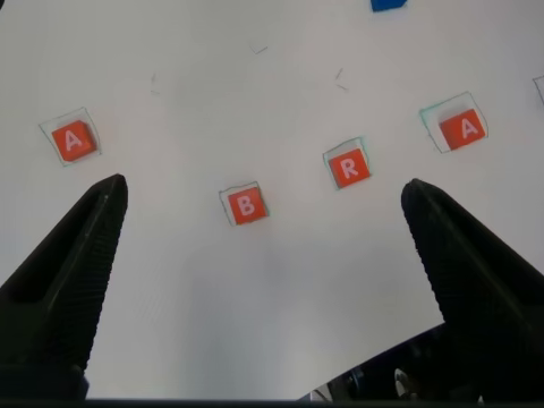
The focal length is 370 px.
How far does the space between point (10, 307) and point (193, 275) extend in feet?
0.951

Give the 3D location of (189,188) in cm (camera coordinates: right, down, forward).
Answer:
(-8.1, -1.5, 35.4)

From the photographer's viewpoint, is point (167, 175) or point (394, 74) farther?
point (394, 74)

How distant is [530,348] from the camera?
2.90 inches

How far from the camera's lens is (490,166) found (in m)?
0.391

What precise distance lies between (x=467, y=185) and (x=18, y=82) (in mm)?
459

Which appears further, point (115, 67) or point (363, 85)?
point (363, 85)

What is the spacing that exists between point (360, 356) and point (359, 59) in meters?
0.296

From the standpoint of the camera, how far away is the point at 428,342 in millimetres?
393

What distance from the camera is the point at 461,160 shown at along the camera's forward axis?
387 millimetres

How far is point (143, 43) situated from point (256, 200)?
19.1 cm

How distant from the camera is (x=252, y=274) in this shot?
361 millimetres

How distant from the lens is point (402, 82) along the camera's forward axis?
380mm

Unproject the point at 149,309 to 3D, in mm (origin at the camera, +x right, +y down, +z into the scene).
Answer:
(-121, 104, 349)

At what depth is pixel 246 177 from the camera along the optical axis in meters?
0.361

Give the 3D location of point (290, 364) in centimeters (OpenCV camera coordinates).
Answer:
(1.8, 15.9, 36.5)

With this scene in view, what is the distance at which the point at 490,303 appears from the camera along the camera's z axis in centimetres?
8.6

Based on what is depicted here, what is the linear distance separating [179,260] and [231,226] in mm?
61

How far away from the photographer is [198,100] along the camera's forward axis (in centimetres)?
35.5

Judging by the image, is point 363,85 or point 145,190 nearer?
point 145,190

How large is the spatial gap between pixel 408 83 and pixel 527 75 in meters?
0.123
